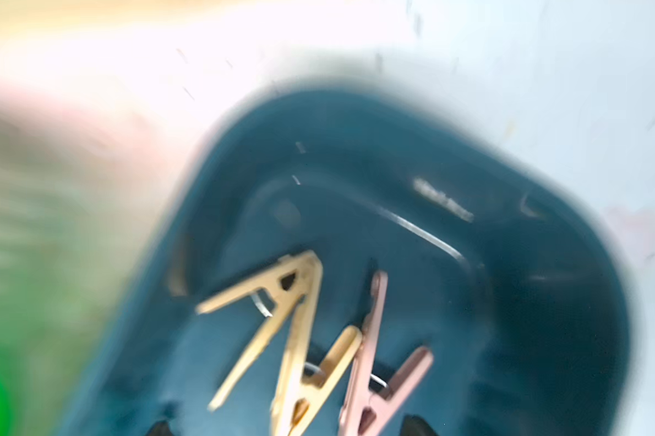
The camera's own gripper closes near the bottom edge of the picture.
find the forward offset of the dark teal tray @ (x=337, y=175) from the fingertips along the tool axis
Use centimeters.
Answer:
The fingertips would draw even with the dark teal tray @ (x=337, y=175) after a forward move of 11.6 centimeters.
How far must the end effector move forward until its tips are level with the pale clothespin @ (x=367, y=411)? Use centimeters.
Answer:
The fingertips would draw even with the pale clothespin @ (x=367, y=411) after a forward move of 5.9 centimeters.
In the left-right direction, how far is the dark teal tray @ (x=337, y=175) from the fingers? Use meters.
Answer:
Lining my fingers up with the dark teal tray @ (x=337, y=175) takes a sideways move of 0.028 meters right.
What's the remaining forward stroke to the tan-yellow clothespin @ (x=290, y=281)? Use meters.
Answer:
The gripper's remaining advance to be level with the tan-yellow clothespin @ (x=290, y=281) is 0.089 meters.
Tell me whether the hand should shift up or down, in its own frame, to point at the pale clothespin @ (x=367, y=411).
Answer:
For pointing at the pale clothespin @ (x=367, y=411), the required vertical shift in the tool frame is down.
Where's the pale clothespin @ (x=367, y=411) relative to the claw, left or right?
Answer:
To center on the pale clothespin @ (x=367, y=411), the arm must translate right.
